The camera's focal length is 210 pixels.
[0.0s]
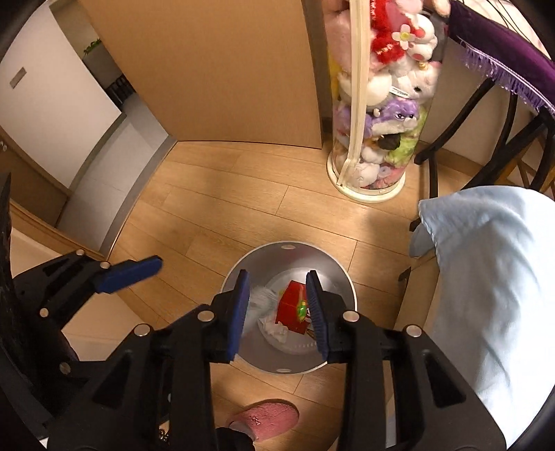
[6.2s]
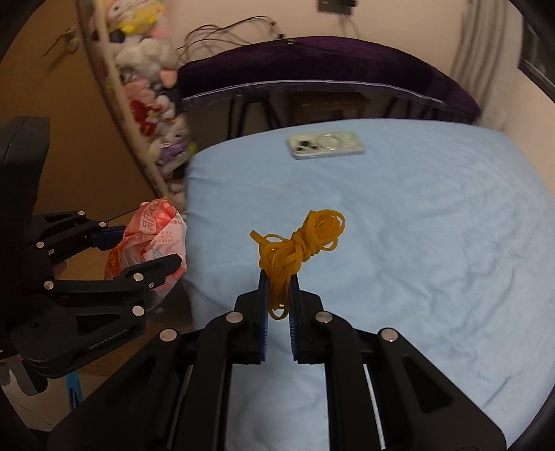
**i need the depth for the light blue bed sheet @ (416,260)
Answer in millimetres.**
270 mm.

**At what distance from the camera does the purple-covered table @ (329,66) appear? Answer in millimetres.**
532 mm.

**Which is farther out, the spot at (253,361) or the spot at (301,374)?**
The spot at (301,374).

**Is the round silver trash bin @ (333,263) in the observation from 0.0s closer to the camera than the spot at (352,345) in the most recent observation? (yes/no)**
No.

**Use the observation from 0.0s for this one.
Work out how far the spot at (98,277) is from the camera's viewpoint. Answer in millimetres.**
103 mm.

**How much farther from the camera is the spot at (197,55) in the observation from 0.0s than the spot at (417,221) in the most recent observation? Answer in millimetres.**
178 mm.

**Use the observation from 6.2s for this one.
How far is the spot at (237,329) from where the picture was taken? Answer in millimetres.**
70 mm.

